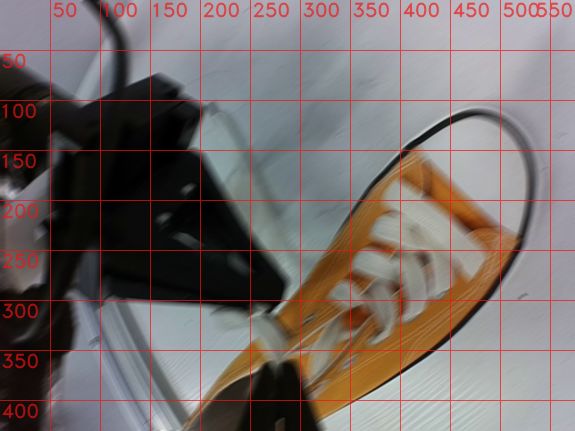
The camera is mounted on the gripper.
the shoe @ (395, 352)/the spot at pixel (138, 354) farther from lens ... spot at pixel (138, 354)
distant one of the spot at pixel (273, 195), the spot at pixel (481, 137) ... spot at pixel (273, 195)
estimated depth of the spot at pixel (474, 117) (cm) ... 11.6
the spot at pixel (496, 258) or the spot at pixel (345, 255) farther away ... spot at pixel (345, 255)
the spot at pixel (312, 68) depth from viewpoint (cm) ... 21.2
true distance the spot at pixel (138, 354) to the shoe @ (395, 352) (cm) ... 27.0
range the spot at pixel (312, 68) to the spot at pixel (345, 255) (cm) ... 14.5
